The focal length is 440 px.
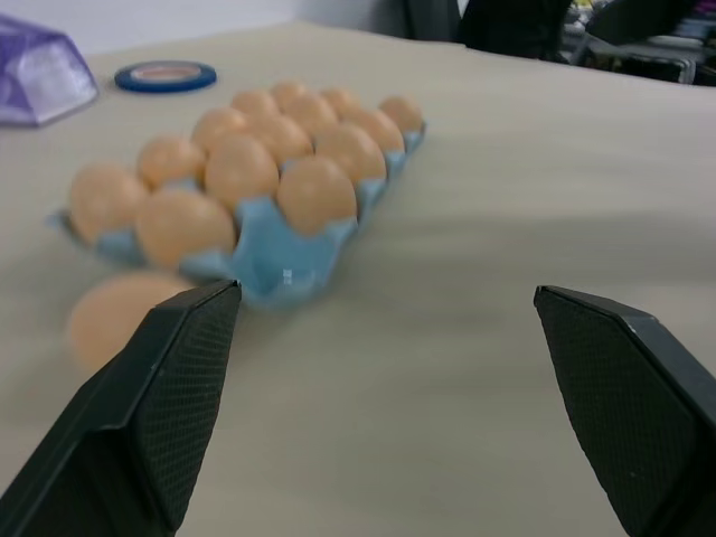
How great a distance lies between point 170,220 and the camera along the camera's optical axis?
0.195 m

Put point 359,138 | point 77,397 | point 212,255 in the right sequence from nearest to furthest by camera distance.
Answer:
point 77,397 < point 212,255 < point 359,138

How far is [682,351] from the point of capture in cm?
6.7

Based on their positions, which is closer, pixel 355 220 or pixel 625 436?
pixel 625 436

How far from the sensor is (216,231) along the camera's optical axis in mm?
198

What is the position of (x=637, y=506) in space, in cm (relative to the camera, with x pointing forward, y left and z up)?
(6.6, -4.3, -3.6)

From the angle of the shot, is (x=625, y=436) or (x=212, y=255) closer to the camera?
(x=625, y=436)

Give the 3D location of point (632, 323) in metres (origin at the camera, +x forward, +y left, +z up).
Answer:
(0.073, -0.046, -0.009)

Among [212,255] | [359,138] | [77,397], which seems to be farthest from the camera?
[359,138]

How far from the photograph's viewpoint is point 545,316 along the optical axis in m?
0.102

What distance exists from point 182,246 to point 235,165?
0.060 meters

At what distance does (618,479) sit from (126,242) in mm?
207

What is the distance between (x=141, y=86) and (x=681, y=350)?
555mm

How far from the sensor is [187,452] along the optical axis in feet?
0.234

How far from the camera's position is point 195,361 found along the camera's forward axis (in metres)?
0.075

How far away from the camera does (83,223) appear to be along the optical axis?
0.688 feet

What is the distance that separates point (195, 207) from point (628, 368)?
179 mm

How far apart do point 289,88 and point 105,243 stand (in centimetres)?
20.3

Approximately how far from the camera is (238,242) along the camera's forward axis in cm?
20.8

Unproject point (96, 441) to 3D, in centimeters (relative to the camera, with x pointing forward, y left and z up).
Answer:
(5.6, 3.3, -2.2)

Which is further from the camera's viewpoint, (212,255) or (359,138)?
(359,138)

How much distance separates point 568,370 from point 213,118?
0.257 meters

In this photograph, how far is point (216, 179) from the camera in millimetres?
233
